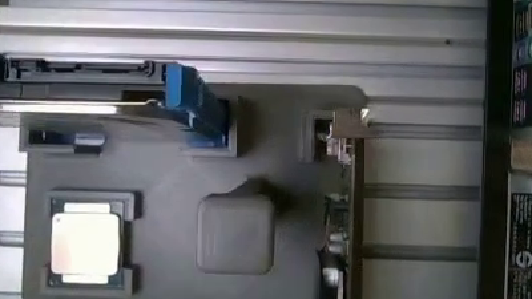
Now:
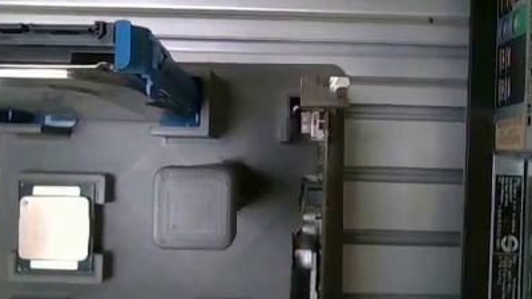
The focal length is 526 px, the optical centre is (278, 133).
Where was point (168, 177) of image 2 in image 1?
[211, 206]
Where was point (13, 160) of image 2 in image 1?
[45, 177]
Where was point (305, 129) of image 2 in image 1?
[330, 151]
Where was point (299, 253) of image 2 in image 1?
[327, 271]
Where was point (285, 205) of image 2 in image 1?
[307, 222]
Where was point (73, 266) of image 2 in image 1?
[104, 280]
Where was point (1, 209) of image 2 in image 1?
[34, 225]
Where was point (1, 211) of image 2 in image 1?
[34, 228]
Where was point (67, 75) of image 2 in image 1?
[116, 110]
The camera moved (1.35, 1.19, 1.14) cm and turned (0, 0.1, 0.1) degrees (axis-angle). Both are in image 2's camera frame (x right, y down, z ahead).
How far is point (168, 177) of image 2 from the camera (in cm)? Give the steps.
Same point in image 1: (211, 206)
Lens distortion: small
Corrected for the turn = (211, 206) rotated by (0, -0.1, -0.1) degrees = (210, 206)
Shift in x = 210 - 168 = 42 px
Pixels from centre = 210 - 278 = -68 px
Depth = (focal length * move right - pixels from centre * move ahead) / shift = (526 * 1.35 - (-68) * 1.14) / 42 = (710.1 - (-77.52)) / 42 = 787.62 / 42 = 18.8 cm
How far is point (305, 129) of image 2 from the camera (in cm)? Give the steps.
Same point in image 1: (330, 151)
Lens distortion: small
Corrected for the turn = (330, 151) rotated by (0, -0.1, -0.1) degrees = (329, 151)
Shift in x = 329 - 305 = 24 px
Pixels from centre = 329 - 278 = 51 px
Depth = (focal length * move right - pixels from centre * move ahead) / shift = (526 * 1.35 - 51 * 1.14) / 24 = (710.1 - 58.14) / 24 = 651.96 / 24 = 27.2 cm
